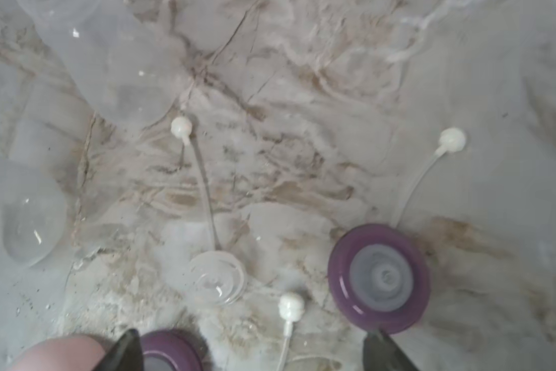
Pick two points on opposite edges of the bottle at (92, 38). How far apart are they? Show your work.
Real span ≈ 5.8 cm
Edge pixels: (64, 62), (128, 8)
Span in pixels = √((128 - 64)² + (62 - 8)²) = 84 px
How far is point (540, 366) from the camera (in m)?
0.217
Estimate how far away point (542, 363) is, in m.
0.218
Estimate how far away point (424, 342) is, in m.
0.230
